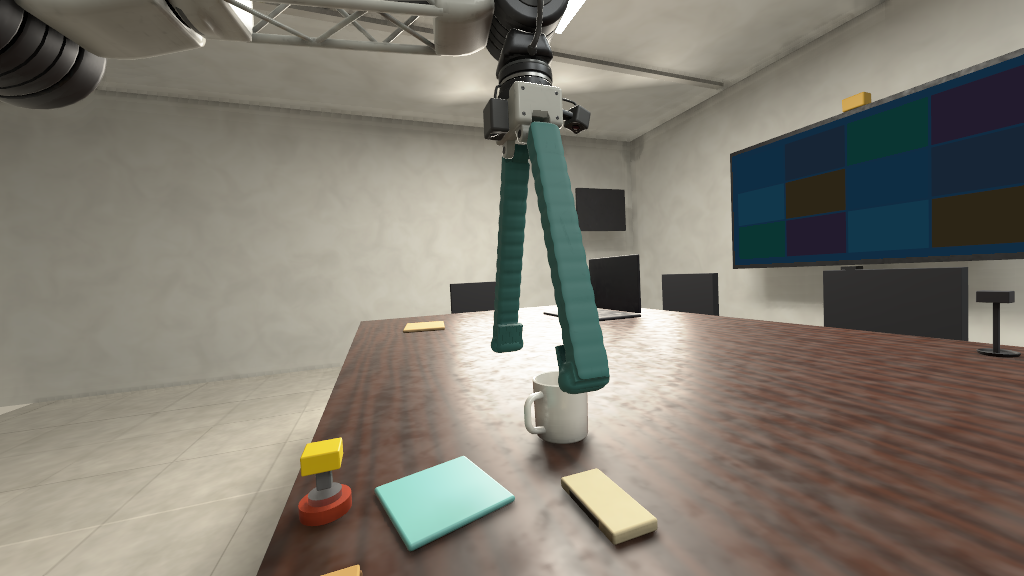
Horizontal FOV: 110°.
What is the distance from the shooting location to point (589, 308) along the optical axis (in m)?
0.34

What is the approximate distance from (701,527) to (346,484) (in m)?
0.43

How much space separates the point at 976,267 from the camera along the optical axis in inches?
101.64

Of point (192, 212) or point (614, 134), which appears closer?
point (192, 212)

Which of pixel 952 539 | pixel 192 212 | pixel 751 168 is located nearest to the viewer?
pixel 952 539

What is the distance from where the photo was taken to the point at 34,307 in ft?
11.68

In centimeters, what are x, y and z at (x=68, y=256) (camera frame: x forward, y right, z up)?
(363.8, -442.3, 31.4)

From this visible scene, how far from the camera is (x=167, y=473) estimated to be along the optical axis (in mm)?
2066

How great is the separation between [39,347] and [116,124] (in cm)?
234.0

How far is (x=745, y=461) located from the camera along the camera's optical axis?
496mm

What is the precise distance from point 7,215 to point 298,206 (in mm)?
2453

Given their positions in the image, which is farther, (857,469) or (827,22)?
(827,22)

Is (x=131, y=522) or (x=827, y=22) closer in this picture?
(x=131, y=522)

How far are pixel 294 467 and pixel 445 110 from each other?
4063mm

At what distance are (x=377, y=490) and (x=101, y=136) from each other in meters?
5.46

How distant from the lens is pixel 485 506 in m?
0.41

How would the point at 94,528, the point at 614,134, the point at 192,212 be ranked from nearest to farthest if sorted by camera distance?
the point at 94,528, the point at 192,212, the point at 614,134

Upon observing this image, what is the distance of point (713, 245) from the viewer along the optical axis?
4.58 m

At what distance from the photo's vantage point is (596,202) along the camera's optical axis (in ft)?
17.04

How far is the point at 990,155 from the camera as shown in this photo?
2.20 meters

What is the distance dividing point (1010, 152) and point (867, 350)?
93.13 inches

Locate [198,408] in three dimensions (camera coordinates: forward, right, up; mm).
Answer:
(3171, -2725, -1047)

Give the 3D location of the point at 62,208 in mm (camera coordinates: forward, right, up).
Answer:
(3617, -4457, 788)
